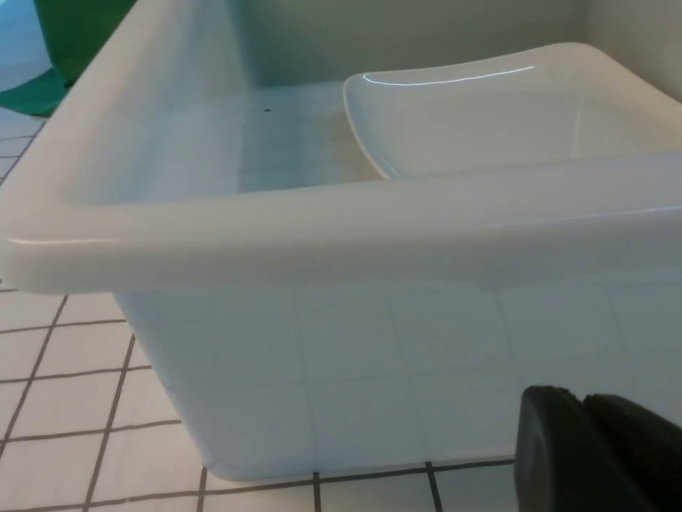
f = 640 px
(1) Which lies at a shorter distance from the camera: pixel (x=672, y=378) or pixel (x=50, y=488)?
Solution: pixel (x=672, y=378)
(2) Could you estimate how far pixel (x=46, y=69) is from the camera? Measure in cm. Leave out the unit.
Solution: 73.1
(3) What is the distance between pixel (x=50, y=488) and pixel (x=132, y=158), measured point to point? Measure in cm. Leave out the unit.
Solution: 15.1
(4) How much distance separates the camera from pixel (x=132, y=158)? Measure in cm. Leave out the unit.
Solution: 23.8
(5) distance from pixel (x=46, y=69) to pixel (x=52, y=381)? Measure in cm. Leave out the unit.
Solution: 51.9
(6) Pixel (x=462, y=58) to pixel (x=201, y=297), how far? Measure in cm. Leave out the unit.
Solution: 49.7
